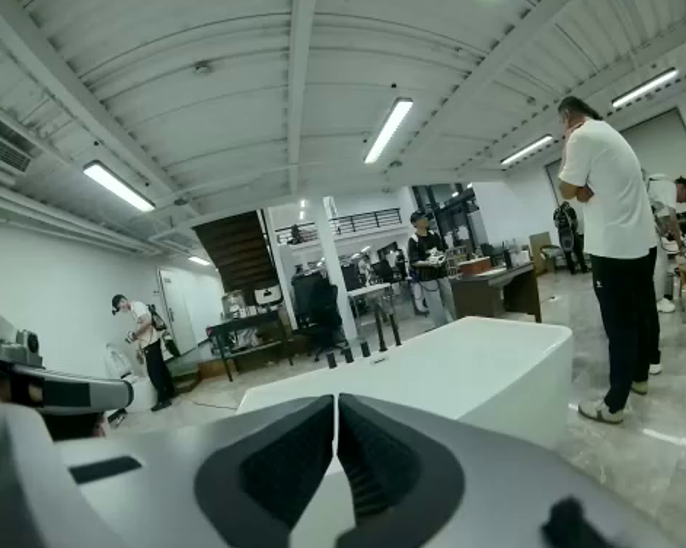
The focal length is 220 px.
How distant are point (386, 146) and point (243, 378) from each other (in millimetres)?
4248

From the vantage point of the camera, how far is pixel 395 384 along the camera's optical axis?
836 millimetres

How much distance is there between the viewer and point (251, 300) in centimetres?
463.0

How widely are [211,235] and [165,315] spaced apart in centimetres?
215.4

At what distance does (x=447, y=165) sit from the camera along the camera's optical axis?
433.8 centimetres

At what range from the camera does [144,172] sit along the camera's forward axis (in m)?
1.879

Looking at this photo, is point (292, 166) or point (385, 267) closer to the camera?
point (292, 166)

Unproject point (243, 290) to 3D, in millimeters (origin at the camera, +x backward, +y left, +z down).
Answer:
(-4637, 2201, 358)

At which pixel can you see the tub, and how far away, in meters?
(478, 353), 0.871 meters

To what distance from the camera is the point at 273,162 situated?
3.009 meters

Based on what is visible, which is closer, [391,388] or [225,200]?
[391,388]

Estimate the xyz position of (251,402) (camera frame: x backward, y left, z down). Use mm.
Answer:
(-930, 449, 628)

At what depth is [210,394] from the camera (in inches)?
99.18

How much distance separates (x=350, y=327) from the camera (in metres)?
3.770

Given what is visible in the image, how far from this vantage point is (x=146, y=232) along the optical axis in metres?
3.361

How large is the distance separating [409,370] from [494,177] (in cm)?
563.7

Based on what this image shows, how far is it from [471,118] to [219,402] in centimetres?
525.2
